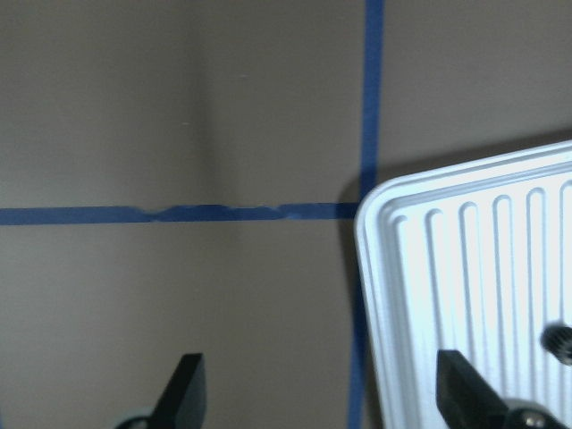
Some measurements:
[request] For this image, determine the depth of the point at (46, 23). Reply in plain English.
[reply] The range from the camera to the point at (46, 23) is 21.2 centimetres.
[request] What's the 3D distance the point at (279, 131) to the point at (406, 152)? Reply in plain English.
[reply] The Euclidean distance from the point at (279, 131) to the point at (406, 152) measures 7.3 centimetres.
[request] If I'm looking through this camera, how far away is the point at (406, 152)? Reply in plain English.
[reply] Seen from the camera, the point at (406, 152) lies at a depth of 23.6 centimetres.
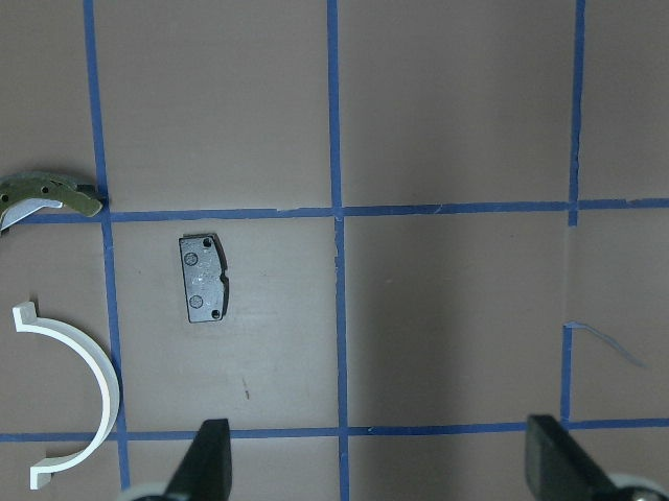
[request] For this image, determine the depth of the point at (458, 265). Reply in plain English.
[reply] The range from the camera to the point at (458, 265) is 50.6 centimetres.
[request] What's the 3D distance the point at (536, 351) to the point at (458, 265)? Reply in plain English.
[reply] The Euclidean distance from the point at (536, 351) to the point at (458, 265) measures 12.6 centimetres.
[request] If I'm looking through this camera, how far away is the point at (12, 455)? Reply in plain English.
[reply] Seen from the camera, the point at (12, 455) lies at a depth of 53.0 centimetres.
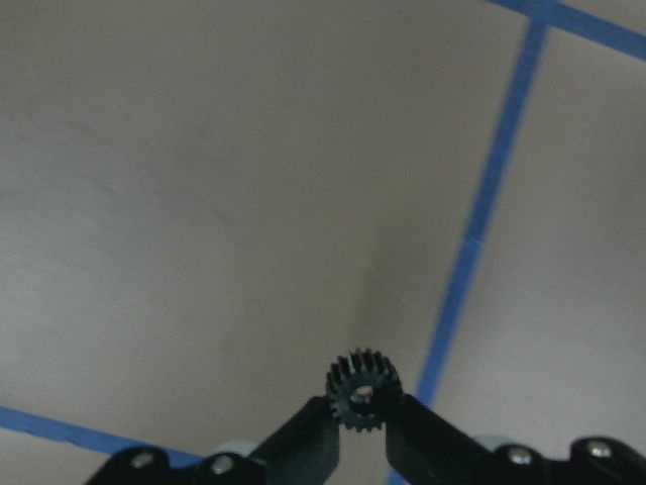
[request] For this image, determine the depth of the point at (119, 153). Reply in plain English.
[reply] The range from the camera to the point at (119, 153) is 19.7 centimetres.
[request] What's the 3D distance the point at (125, 454) to the point at (262, 370)? Reply in plain English.
[reply] The Euclidean distance from the point at (125, 454) to the point at (262, 370) measures 12.2 centimetres.
[request] If I'm looking through this camera, how far away is the point at (126, 260)? Reply in plain English.
[reply] Seen from the camera, the point at (126, 260) lies at a depth of 20.4 centimetres.
